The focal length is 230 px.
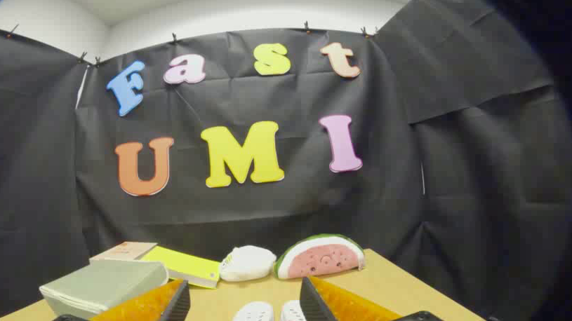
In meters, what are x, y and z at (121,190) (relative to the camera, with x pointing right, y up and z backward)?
(-0.764, -0.140, -0.850)

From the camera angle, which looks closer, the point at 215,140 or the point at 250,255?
the point at 250,255

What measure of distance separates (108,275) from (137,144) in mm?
779

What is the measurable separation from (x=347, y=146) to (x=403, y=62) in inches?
26.16

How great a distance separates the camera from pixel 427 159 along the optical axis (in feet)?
3.12

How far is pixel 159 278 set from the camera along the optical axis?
0.38m

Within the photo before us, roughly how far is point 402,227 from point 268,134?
2.650ft

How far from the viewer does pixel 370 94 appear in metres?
1.04

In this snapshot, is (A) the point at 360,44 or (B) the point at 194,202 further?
(A) the point at 360,44

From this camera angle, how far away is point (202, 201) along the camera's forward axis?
89.6cm

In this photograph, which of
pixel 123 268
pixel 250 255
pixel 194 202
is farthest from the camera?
pixel 194 202

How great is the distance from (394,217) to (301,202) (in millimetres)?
465

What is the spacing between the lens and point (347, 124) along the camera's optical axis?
1.01m

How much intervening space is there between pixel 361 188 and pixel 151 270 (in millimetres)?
881

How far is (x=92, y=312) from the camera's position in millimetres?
160

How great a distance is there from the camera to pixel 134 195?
85.4cm

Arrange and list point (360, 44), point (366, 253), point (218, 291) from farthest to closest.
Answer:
1. point (360, 44)
2. point (366, 253)
3. point (218, 291)

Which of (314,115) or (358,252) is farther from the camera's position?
(314,115)

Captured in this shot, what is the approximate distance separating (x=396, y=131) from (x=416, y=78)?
13.92 inches

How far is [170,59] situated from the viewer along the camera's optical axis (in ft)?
3.29

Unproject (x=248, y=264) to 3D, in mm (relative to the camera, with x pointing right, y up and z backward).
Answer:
(-102, -354, -601)

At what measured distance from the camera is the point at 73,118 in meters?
0.82

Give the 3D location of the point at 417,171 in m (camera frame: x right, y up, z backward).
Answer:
(0.663, -0.036, -0.986)
